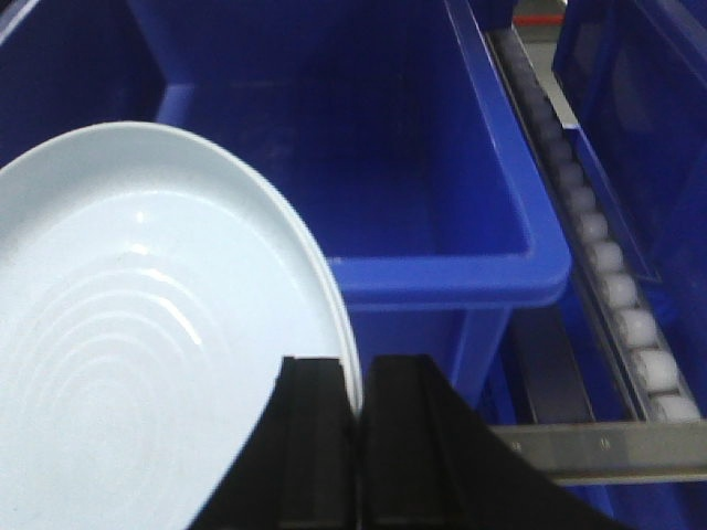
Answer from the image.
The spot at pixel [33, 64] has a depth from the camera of 42.7cm.
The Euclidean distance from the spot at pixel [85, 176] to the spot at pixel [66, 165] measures 0.6cm.
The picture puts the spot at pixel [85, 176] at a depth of 16.3cm.
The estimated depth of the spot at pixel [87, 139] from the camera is 15.5cm.
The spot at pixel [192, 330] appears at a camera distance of 15.1cm.
